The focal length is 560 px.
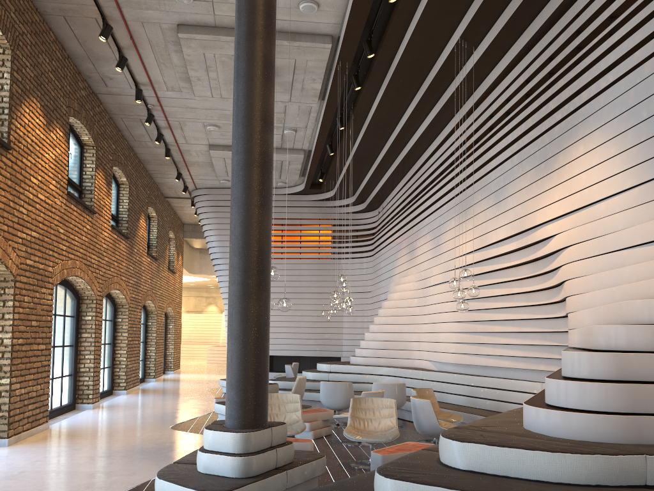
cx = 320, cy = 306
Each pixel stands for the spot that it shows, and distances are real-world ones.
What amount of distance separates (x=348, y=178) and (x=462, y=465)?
498 inches

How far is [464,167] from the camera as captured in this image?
9.30 m

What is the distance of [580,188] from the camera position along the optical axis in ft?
19.2

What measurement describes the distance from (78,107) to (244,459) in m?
8.07

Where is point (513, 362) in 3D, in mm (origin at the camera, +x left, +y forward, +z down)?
(-2899, 8471, 837)

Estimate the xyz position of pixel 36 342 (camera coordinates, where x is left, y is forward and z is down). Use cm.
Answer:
(419, 830, 54)

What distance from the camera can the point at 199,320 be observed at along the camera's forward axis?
35951 mm

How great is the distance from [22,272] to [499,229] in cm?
661

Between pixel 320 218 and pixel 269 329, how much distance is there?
13.1 meters

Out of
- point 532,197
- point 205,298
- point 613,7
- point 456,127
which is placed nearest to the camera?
point 613,7

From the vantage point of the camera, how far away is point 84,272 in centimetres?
1052

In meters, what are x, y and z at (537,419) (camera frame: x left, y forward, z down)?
(-1.39, 3.60, 0.72)

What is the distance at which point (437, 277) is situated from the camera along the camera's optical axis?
10.5 meters

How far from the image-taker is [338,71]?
9452 mm

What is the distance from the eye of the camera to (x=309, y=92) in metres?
10.4

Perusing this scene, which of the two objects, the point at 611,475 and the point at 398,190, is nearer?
the point at 611,475

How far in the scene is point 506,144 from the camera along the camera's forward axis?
7.66 meters

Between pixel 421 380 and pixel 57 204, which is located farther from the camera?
pixel 421 380

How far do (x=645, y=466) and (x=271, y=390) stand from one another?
22.3ft

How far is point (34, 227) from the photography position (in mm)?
8120

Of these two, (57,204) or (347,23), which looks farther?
(57,204)

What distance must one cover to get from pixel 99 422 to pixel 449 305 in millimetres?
6332

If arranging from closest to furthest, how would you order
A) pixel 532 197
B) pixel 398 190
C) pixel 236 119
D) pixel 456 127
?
pixel 236 119 < pixel 532 197 < pixel 456 127 < pixel 398 190
